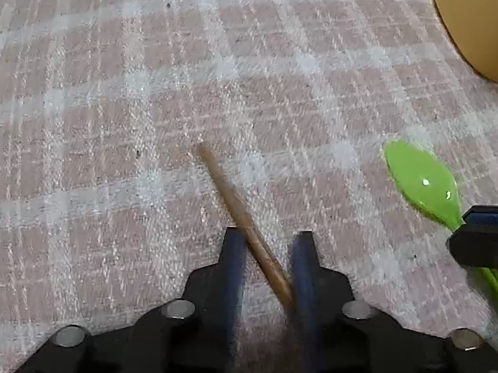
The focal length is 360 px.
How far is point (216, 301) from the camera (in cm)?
8.0
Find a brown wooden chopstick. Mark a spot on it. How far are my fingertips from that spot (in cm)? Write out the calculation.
Where the fingertips would meet: pixel (264, 243), depth: about 13.1 cm
Brown wooden chopstick: pixel (276, 275), depth: about 11.7 cm
Forward = object depth - fingertip depth = 11.7 - 13.1 = -1.4 cm
Right of the fingertips: about 0.4 cm
Down from the fingertips: about 0.8 cm
Distance = sqrt(forward^2 + right^2 + down^2) = sqrt((-1.4)^2 + 0.4^2 + 0.8^2) = 1.7 cm
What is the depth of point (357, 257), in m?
0.12
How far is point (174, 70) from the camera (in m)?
0.15
